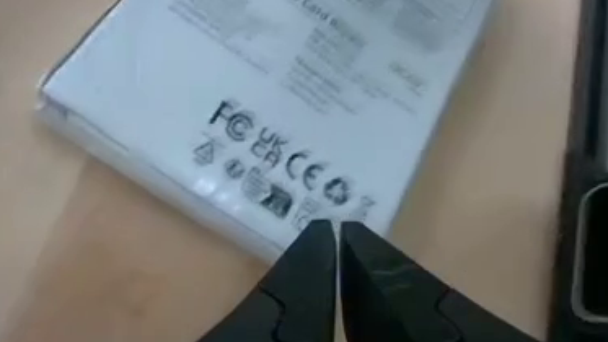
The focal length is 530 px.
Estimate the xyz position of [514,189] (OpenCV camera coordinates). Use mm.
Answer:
(69, 6, 175)

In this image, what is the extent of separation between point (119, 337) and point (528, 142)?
14.4cm

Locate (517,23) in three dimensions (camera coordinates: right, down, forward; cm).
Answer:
(7.9, -5.5, 19.6)

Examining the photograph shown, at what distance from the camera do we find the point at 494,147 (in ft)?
0.579

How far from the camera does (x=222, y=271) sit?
12.8 cm

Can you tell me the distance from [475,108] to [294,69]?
7.2cm

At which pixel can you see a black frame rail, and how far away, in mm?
[597, 33], 213 mm

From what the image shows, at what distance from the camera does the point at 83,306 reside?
0.113m

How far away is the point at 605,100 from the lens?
0.670ft

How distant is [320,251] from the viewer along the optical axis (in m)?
0.089

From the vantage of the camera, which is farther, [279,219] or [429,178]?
[429,178]

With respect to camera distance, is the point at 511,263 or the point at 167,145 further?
the point at 511,263

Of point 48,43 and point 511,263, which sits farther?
point 511,263

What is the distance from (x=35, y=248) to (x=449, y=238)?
4.39 inches

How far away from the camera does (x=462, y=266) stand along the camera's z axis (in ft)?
0.521

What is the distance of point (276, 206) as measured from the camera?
4.99 inches

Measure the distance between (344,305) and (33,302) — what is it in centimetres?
6.5

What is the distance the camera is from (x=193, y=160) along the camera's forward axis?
4.77 inches
